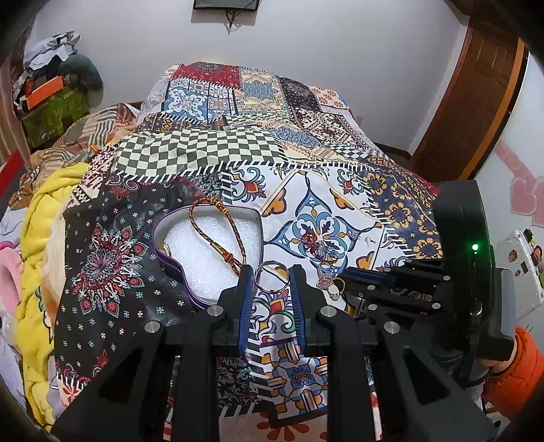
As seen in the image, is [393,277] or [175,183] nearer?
[393,277]

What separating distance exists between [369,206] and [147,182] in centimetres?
30.5

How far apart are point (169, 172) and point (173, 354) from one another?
23.5 centimetres

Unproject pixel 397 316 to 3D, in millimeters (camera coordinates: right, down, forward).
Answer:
(86, 68, 115)

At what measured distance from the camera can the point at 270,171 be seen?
25.3cm

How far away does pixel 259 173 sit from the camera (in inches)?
9.74

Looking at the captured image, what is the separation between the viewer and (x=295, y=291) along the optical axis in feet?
0.31

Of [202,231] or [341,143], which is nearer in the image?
[202,231]

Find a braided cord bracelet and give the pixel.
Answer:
[221, 238]

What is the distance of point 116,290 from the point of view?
5.32 inches

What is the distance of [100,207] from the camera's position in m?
0.18

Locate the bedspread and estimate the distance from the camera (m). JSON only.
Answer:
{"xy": [190, 153], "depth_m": 0.255}

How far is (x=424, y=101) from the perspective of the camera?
1.45 meters

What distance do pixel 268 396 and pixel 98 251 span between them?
0.643ft

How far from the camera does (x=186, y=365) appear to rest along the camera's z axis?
0.160 ft

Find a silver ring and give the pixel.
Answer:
[272, 279]

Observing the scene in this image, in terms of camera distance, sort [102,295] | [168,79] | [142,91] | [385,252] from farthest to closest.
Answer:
[142,91] > [168,79] > [385,252] > [102,295]

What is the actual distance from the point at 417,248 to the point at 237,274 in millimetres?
211

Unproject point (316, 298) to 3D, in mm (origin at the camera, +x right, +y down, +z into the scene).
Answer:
(20, 36, 89)

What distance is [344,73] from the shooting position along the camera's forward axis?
4.127 ft

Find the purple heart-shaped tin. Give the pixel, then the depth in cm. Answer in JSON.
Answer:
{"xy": [177, 272], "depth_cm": 15.6}
